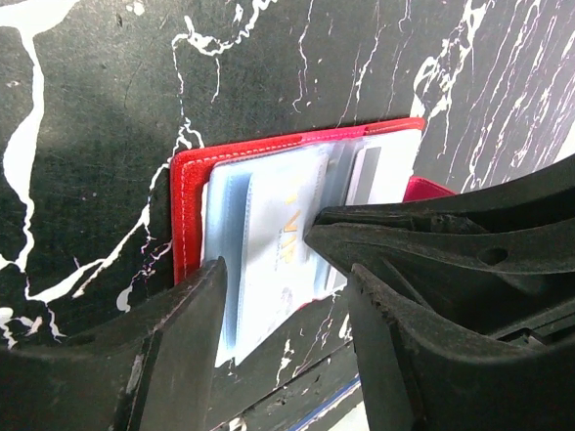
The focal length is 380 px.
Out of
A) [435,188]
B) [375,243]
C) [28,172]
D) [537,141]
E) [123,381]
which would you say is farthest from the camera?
[537,141]

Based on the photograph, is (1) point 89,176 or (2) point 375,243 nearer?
(1) point 89,176

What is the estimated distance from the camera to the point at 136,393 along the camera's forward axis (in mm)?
65

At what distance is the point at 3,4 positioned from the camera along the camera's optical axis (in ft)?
0.26

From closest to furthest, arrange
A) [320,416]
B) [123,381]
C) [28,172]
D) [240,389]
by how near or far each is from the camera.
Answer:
[123,381] < [28,172] < [240,389] < [320,416]

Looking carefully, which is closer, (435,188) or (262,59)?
(262,59)

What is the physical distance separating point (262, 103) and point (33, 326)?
10.4 cm

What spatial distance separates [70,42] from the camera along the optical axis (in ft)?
0.30

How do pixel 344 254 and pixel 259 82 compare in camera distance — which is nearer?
pixel 259 82

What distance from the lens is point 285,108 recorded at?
0.488ft

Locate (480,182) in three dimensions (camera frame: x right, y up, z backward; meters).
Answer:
(0.191, 0.033, -0.376)

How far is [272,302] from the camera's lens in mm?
180

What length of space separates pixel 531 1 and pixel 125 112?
0.982ft

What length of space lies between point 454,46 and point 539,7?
12.9cm

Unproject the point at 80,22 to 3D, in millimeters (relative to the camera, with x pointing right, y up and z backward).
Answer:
(-49, 46, -90)

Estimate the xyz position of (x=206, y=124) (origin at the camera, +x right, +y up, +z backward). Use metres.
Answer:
(-0.027, 0.030, -0.127)

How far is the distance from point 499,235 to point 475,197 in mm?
26

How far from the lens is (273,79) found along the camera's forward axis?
138 millimetres

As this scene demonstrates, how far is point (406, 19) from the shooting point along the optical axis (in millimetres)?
177

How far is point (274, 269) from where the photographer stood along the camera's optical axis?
0.17 metres

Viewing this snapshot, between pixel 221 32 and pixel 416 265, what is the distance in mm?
112

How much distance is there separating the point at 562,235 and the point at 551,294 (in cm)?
2.2

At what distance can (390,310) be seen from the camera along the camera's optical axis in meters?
0.09
